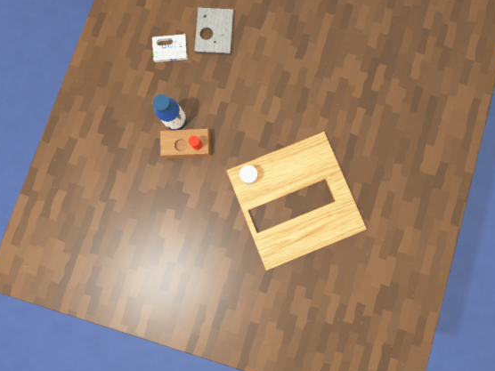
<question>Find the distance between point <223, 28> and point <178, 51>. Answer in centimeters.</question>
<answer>around 11 cm</answer>
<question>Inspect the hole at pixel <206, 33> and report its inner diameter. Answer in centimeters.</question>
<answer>around 3 cm</answer>
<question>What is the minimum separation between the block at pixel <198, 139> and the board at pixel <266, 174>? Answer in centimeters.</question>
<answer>around 5 cm</answer>
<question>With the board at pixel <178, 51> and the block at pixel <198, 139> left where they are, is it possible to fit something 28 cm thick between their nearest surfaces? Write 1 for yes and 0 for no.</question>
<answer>0</answer>
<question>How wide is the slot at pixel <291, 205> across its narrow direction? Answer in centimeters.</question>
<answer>around 5 cm</answer>
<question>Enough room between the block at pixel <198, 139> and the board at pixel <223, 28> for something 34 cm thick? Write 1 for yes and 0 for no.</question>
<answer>0</answer>
